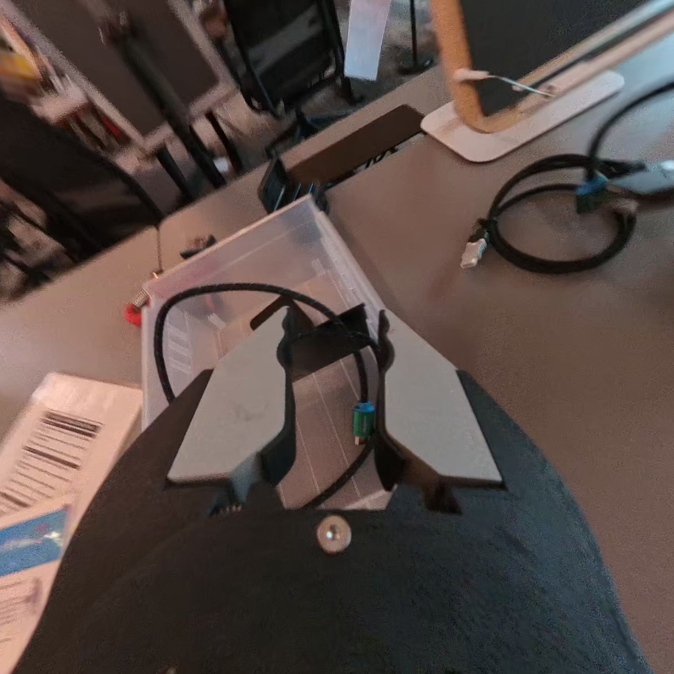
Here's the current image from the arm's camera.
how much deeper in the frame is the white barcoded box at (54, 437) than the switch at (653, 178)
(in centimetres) 16.5 cm
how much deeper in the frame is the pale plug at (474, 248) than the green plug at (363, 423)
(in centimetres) 6.3 cm
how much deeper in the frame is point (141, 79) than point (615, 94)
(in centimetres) 10.9 cm
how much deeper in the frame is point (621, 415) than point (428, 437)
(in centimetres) 15.4 cm
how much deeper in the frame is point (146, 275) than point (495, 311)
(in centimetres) 21.1 cm
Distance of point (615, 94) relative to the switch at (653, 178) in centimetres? 28.1 cm
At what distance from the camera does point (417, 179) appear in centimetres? 41.5 cm
